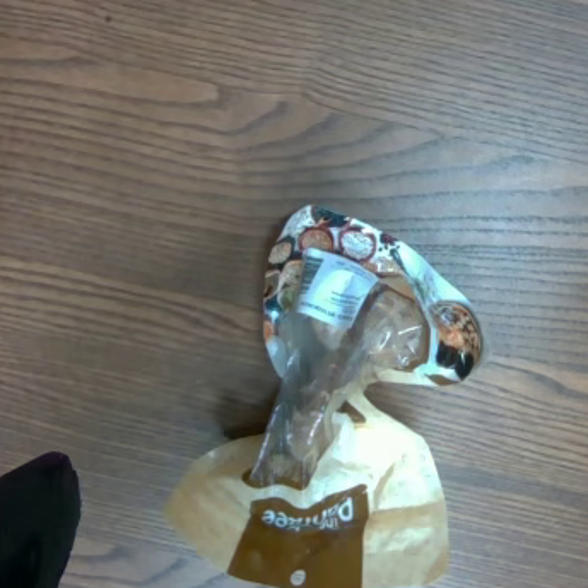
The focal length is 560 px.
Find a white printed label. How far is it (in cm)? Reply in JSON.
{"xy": [335, 286], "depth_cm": 29.0}
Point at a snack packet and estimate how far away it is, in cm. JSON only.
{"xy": [305, 505], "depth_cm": 28.8}
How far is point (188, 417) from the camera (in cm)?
33.5
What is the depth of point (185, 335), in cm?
33.1
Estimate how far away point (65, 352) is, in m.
0.331
